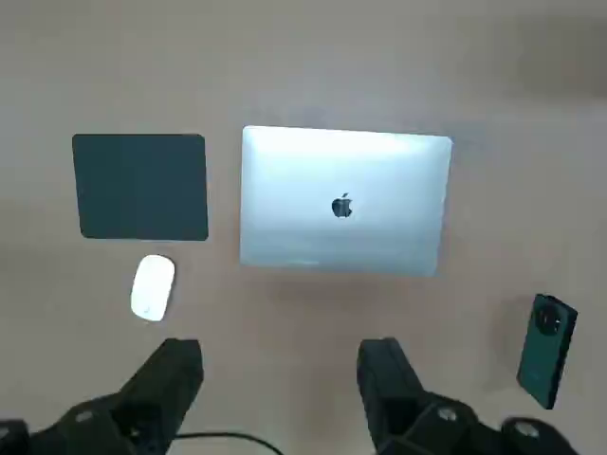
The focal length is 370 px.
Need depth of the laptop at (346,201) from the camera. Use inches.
That's 21.8 inches.
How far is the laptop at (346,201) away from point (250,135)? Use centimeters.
Best guess: 17.3 centimeters.
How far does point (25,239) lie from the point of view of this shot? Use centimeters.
Close to 59.5 centimeters.
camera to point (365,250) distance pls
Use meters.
Its depth is about 0.566 meters.
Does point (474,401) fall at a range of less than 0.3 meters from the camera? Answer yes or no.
no
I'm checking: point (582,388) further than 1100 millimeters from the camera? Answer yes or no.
no
